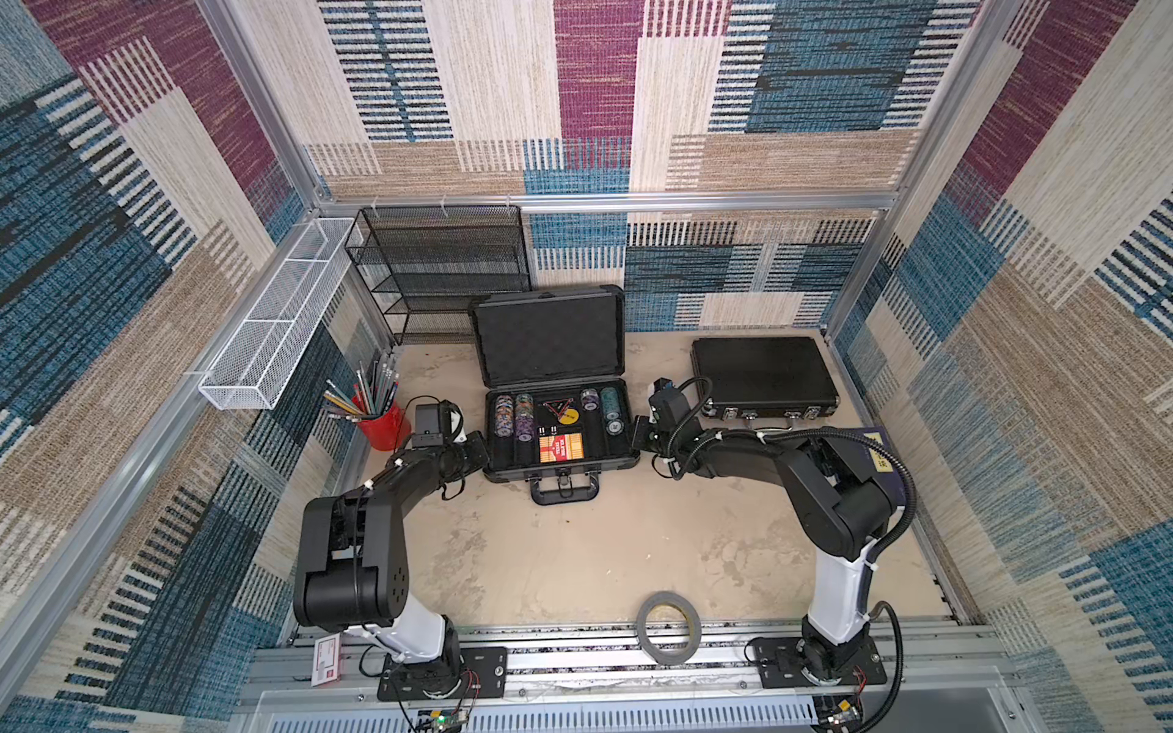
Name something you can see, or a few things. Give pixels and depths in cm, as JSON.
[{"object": "white wire mesh basket", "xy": [253, 371], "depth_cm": 71.4}, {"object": "bundle of coloured pencils", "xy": [373, 393], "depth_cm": 97.8}, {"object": "grey tape roll", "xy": [661, 655], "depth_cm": 74.1}, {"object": "black wire mesh shelf", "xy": [407, 250], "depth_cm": 106.2}]
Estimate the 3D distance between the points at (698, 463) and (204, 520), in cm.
74.4
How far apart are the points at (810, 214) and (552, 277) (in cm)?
59.6
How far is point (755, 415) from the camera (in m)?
1.034
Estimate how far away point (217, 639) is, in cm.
70.1
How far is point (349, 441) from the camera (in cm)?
108.5
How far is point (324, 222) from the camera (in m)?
0.948
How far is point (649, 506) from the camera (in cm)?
93.4
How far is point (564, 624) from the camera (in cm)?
81.6
